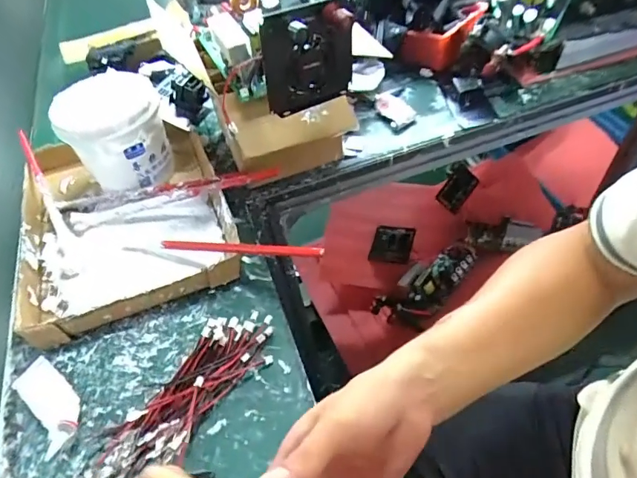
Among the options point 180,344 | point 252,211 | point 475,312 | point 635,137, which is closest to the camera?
point 475,312

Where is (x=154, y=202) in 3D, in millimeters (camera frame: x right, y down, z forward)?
(-206, -46, 569)

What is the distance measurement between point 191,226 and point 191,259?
0.059m

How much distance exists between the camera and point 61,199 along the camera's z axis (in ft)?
2.034

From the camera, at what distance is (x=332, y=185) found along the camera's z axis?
0.615 metres

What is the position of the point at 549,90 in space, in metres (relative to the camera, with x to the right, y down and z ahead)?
(0.325, -0.209, 0.639)

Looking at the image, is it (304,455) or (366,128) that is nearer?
(304,455)

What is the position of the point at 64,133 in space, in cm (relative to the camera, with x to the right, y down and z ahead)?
(-29.8, -12.4, 53.2)

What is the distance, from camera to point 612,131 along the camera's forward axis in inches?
36.39

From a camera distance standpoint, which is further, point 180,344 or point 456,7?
point 456,7

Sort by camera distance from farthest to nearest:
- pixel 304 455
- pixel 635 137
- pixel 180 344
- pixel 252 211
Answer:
pixel 635 137 → pixel 252 211 → pixel 180 344 → pixel 304 455

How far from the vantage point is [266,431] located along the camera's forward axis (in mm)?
403

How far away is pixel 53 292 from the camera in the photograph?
1.722 ft

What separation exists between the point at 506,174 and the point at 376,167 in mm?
637

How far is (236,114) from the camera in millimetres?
491

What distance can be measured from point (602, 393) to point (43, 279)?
661 mm

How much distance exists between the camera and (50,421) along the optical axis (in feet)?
1.367

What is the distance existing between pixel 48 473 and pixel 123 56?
65.9 cm

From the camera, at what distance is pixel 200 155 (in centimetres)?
64.5

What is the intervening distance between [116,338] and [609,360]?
1.818ft

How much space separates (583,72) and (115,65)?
2.464 ft

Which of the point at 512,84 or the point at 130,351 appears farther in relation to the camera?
the point at 512,84

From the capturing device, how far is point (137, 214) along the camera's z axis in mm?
579
